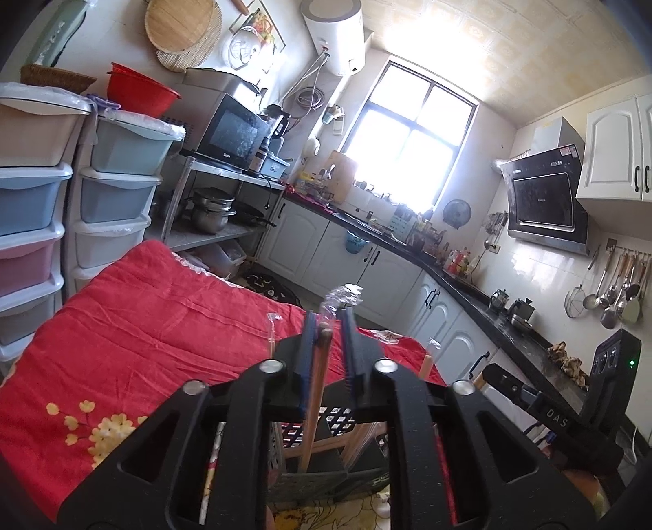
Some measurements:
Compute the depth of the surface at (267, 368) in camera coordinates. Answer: 0.074 m
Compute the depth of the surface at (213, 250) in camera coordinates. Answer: 1.361 m
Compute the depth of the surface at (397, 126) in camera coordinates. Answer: 2.271 m
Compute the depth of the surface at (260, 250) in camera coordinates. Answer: 1.981 m
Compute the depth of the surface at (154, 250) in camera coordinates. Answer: 0.459 m
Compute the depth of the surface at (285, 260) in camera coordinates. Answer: 1.985 m
